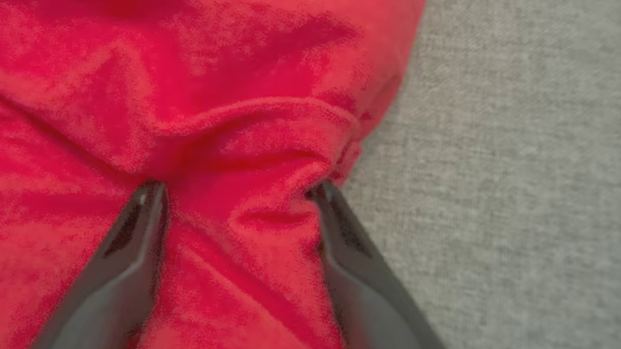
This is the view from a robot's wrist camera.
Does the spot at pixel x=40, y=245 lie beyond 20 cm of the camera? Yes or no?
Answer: no
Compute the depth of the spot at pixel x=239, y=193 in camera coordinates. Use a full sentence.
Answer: From the viewpoint of this photo, the spot at pixel x=239, y=193 is 9.1 cm away.
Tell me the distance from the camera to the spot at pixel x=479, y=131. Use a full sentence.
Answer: Seen from the camera, the spot at pixel x=479, y=131 lies at a depth of 11.0 cm.
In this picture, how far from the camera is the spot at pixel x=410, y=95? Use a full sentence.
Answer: The range from the camera to the spot at pixel x=410, y=95 is 11.3 cm.
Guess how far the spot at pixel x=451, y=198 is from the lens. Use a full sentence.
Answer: The spot at pixel x=451, y=198 appears at a camera distance of 10.4 cm.
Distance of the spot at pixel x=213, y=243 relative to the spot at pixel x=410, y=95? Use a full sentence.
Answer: distance from the spot at pixel x=410, y=95 to the spot at pixel x=213, y=243 is roughly 5.8 cm
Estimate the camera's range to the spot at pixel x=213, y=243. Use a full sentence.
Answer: The spot at pixel x=213, y=243 lies at roughly 9.1 cm from the camera.
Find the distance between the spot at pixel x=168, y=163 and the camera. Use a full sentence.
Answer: The spot at pixel x=168, y=163 is at a depth of 9.4 cm.
